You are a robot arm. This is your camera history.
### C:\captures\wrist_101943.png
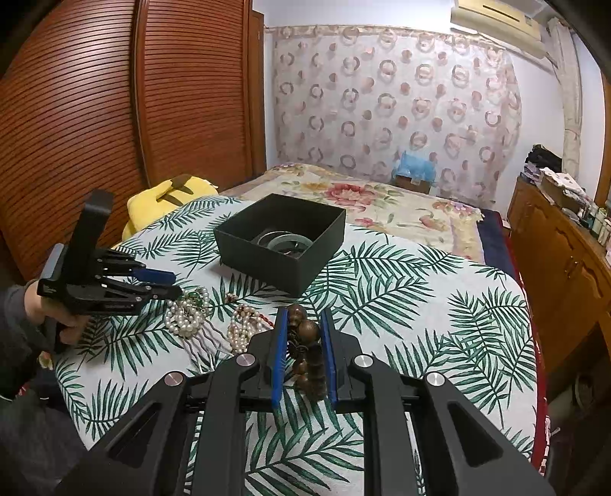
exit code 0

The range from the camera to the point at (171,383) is 6.2 centimeters.
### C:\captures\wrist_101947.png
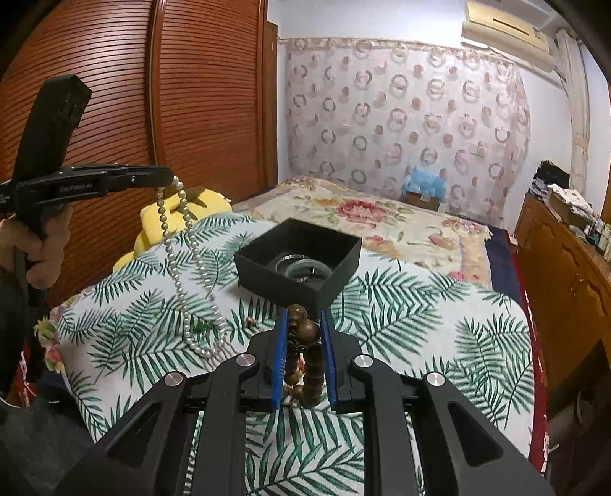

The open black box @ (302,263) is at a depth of 33.2 centimeters.
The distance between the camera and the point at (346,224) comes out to 110.4 centimeters.
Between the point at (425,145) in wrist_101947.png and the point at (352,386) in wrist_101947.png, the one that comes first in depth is the point at (352,386) in wrist_101947.png.
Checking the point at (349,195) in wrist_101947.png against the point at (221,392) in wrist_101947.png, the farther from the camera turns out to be the point at (349,195) in wrist_101947.png.
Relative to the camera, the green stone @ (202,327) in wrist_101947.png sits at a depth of 26.5 centimeters.
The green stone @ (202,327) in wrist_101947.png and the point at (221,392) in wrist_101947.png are 23.1 centimeters apart.
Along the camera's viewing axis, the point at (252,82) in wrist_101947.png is 105.4 centimeters out.
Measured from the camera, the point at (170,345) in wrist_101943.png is 20.7 centimeters away.
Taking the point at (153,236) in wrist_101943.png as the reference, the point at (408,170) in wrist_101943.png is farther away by 138.0 centimeters.
